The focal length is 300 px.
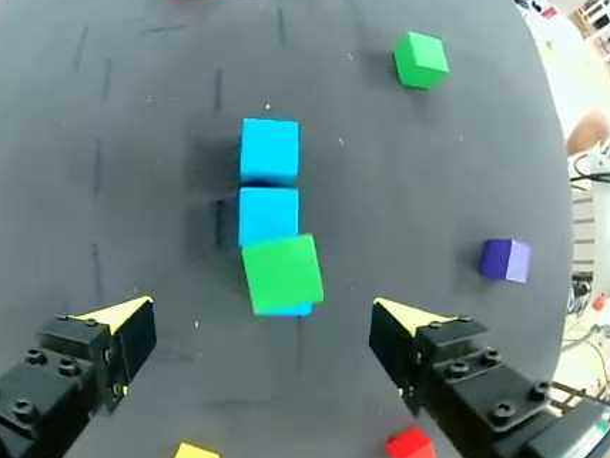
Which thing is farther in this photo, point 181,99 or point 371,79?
point 371,79

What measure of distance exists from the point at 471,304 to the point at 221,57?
26.6 centimetres

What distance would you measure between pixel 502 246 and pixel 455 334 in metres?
0.162

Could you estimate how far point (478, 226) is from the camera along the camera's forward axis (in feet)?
0.701

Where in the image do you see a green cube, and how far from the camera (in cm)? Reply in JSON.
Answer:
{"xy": [281, 273], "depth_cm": 12.4}

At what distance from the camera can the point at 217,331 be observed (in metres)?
0.175

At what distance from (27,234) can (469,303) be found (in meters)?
0.340

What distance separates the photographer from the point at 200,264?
174 mm

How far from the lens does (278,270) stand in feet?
0.408

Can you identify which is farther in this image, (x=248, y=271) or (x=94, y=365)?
(x=248, y=271)

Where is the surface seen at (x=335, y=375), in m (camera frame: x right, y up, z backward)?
(0.024, -0.102, -0.190)

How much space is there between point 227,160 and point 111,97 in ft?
0.321

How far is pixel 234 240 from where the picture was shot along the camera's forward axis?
178 millimetres

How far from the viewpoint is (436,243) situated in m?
0.205

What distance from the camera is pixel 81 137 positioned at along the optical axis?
15.7 centimetres

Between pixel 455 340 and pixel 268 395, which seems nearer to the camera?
pixel 455 340

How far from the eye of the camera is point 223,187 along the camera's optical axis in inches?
6.95

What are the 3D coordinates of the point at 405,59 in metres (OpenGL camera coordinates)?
(0.078, 0.120, -0.186)
